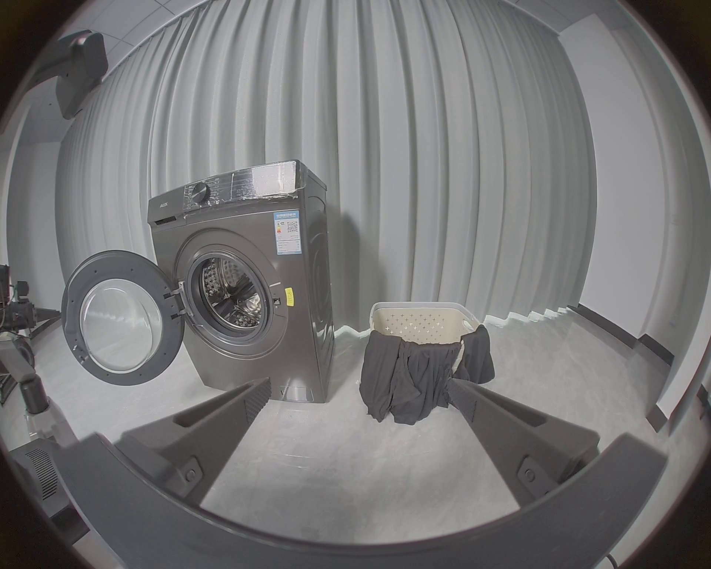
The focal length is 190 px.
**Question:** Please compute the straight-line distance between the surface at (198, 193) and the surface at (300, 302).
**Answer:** 0.435 m

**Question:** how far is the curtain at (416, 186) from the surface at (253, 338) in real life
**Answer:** 1.040 m

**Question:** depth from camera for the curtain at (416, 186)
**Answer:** 0.950 m

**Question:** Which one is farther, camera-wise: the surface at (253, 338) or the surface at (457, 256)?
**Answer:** the surface at (457, 256)

